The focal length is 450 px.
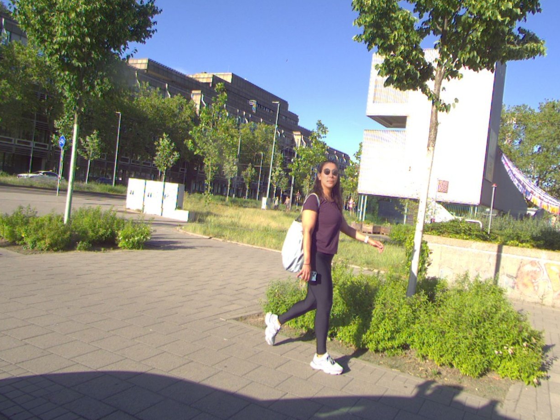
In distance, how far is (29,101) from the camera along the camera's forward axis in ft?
194

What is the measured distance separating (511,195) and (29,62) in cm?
5453

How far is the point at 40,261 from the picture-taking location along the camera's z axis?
7.23 meters

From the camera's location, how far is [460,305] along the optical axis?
5096 mm

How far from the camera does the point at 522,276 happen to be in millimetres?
7895

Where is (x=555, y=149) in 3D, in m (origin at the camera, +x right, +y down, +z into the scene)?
(43.65, -9.19, 67.77)

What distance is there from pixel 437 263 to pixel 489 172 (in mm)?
26503

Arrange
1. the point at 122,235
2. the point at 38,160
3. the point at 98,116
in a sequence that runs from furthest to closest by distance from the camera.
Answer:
the point at 38,160
the point at 98,116
the point at 122,235

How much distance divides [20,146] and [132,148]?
49.0 ft

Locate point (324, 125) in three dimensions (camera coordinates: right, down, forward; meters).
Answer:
(3.89, -6.93, 38.31)

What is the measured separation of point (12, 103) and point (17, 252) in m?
53.8

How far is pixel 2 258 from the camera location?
23.6 ft

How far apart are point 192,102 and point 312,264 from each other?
81.3 metres

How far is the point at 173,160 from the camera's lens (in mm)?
43222

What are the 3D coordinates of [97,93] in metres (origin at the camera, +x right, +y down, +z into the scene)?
(-3.61, -2.23, 9.33)

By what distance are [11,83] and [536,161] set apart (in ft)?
228

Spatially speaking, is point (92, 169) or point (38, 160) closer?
point (38, 160)

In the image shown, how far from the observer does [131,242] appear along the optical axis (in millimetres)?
8941

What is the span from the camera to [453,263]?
339 inches

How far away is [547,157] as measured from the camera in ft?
228

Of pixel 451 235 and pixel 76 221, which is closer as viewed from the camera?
pixel 451 235

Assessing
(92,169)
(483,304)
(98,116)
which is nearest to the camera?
(483,304)

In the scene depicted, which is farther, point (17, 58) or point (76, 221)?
point (17, 58)
